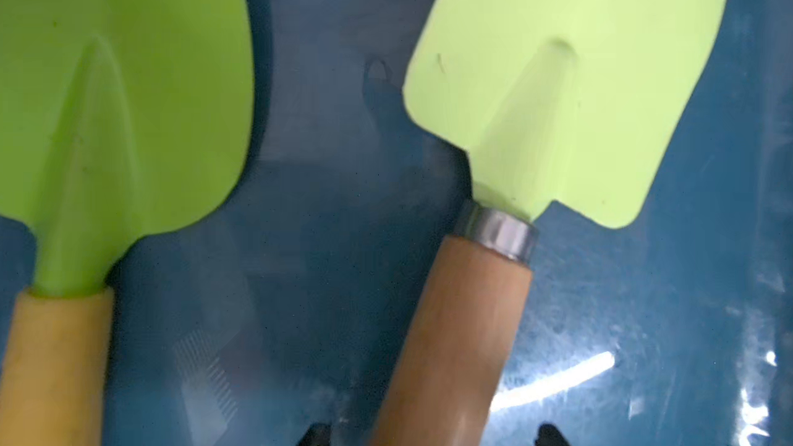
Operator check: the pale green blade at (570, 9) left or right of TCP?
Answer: right
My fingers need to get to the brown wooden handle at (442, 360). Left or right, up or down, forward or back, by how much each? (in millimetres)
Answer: right 1, then up 17, then back 2
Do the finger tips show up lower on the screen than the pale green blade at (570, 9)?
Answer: yes
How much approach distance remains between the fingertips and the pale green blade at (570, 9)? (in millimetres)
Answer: 34
